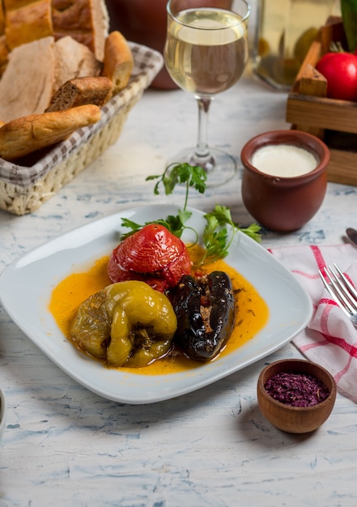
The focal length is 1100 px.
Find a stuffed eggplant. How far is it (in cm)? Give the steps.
Location: (204, 314)
Endpoints: (199, 360), (210, 273)
Size in pixels = √((210 - 199)² + (360 - 273)²) = 88 px
True size ≈ 7.2 cm
Distance from the camera = focal length · true size / size in pixels = 1100 · 7.2 / 88 = 90.0 cm
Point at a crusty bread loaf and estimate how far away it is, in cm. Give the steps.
Location: (81, 93)
Endpoints: (47, 108), (112, 85)
Size in pixels = √((112 - 47)² + (108 - 85)²) = 69 px
True size ≈ 6.5 cm
Distance from the camera = focal length · true size / size in pixels = 1100 · 6.5 / 69 = 103.6 cm
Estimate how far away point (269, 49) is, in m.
1.27
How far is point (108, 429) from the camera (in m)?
0.87
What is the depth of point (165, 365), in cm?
89.5
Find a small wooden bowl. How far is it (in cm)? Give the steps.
Location: (295, 413)
Endpoints: (262, 370), (324, 422)
Size in pixels = √((324 - 262)² + (422 - 370)²) = 81 px
True size ≈ 6.2 cm
Distance from the camera = focal length · true size / size in pixels = 1100 · 6.2 / 81 = 84.2 cm
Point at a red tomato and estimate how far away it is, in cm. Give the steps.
Location: (150, 258)
Endpoints: (109, 261), (189, 256)
Size in pixels = √((189 - 109)² + (261 - 256)²) = 80 px
True size ≈ 6.9 cm
Distance from the camera = focal length · true size / size in pixels = 1100 · 6.9 / 80 = 94.9 cm
